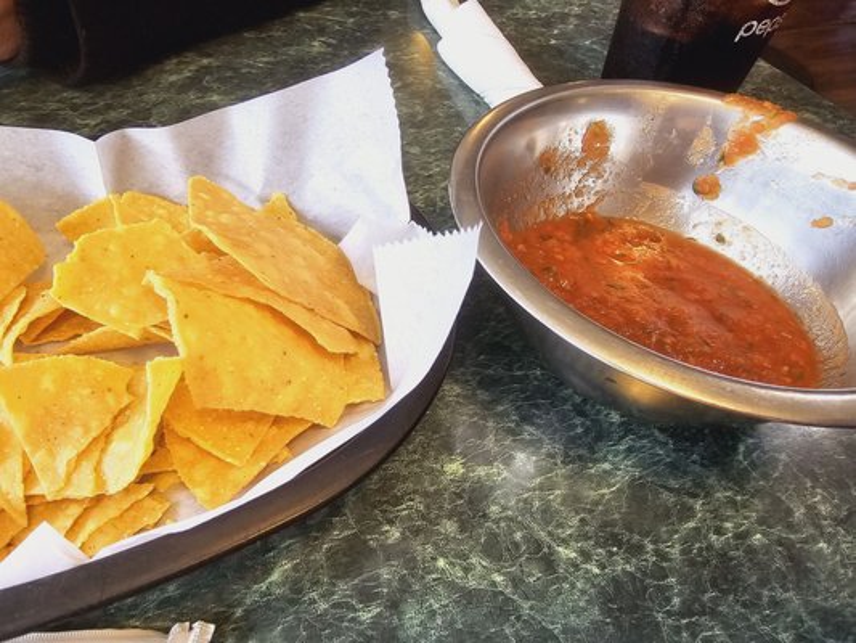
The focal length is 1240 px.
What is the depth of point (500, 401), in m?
0.405
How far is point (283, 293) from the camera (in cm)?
38.7
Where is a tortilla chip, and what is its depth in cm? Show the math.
Position in the image: (251, 357)
Edge pixels: (150, 277), (342, 409)
Size in the image = sqrt((342 - 150)^2 + (409 - 277)^2) = 233 px
True size ≈ 7.0 cm
Distance = focal length * true size / size in the image = 1240 * 7.0 / 233 = 37.3 cm
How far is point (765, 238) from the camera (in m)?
0.475
